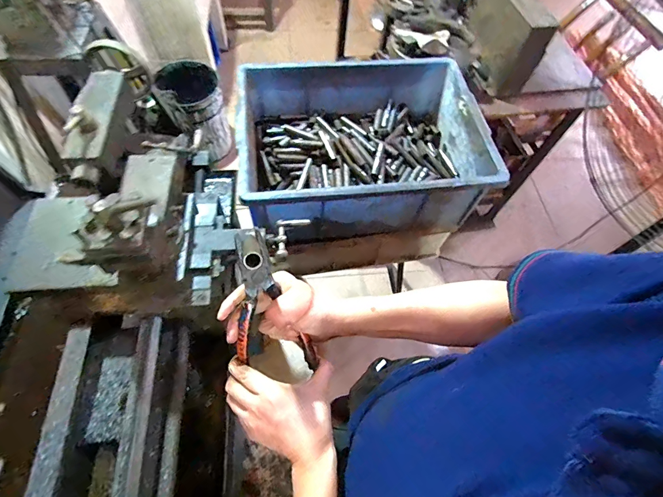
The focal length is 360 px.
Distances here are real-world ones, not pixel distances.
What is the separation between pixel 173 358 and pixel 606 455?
52.2cm

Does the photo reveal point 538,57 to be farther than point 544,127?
No

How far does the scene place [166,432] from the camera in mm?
478

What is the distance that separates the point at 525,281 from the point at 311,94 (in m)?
0.675

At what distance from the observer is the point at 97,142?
479mm

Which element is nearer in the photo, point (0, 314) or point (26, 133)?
point (0, 314)

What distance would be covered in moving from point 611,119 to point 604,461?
2787 mm

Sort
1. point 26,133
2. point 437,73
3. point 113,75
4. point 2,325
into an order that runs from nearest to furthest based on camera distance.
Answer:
point 113,75 < point 2,325 < point 437,73 < point 26,133

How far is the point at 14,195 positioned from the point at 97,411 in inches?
21.34

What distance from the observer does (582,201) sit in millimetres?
1859

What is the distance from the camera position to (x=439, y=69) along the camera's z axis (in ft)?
2.672

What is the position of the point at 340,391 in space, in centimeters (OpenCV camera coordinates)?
(3.1, 46.9, 117.8)

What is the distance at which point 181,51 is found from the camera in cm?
165.9

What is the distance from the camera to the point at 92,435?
1.544ft

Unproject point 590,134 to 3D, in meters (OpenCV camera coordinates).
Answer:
(1.418, -0.626, 1.970)

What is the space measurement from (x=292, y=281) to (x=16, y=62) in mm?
1062

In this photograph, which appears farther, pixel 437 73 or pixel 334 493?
pixel 437 73

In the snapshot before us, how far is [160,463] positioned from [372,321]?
0.338m

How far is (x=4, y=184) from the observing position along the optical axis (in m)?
0.731

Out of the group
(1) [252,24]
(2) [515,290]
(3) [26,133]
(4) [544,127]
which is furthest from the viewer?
(1) [252,24]

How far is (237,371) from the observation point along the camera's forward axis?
1.265 ft

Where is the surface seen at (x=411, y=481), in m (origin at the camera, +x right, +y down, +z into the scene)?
(0.061, 0.179, 0.277)

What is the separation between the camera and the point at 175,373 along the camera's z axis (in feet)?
1.703
